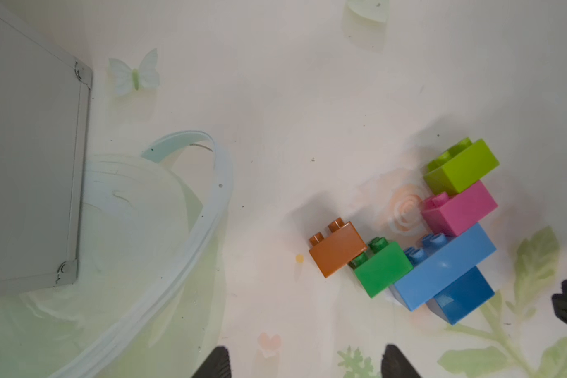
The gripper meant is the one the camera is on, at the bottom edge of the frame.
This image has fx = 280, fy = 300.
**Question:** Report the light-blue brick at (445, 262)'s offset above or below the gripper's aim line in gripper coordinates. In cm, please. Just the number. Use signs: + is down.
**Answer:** +2.1

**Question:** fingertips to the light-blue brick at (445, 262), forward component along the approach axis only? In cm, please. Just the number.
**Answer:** 7.9

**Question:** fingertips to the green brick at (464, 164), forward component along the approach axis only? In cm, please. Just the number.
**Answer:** 11.2

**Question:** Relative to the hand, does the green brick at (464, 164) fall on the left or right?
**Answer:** right

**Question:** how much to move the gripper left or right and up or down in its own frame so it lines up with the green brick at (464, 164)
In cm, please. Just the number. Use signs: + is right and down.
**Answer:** [+10.2, -2.8]

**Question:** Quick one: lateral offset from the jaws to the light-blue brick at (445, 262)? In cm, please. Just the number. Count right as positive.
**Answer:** +8.6

